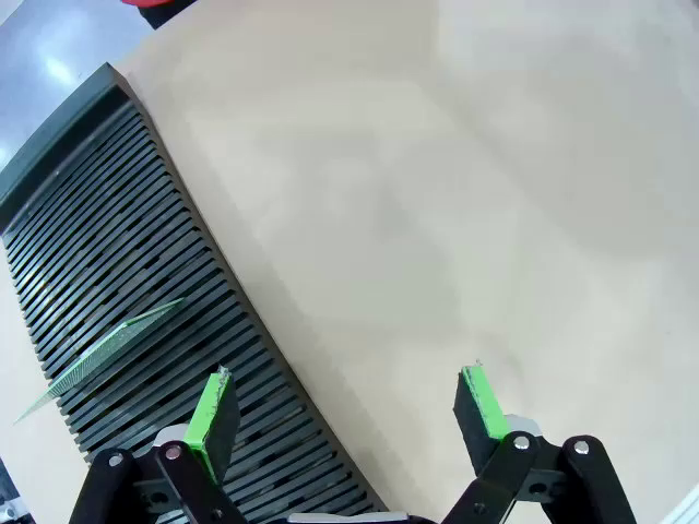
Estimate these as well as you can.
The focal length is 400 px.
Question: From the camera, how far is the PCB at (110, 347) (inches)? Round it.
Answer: 9in

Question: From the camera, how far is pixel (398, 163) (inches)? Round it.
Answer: 10in

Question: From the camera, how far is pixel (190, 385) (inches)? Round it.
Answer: 9in

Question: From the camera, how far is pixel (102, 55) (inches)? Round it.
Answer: 56in

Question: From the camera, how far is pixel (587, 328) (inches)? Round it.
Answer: 9in

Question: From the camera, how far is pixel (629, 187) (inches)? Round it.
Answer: 9in

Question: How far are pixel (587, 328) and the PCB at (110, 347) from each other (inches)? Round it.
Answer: 12in

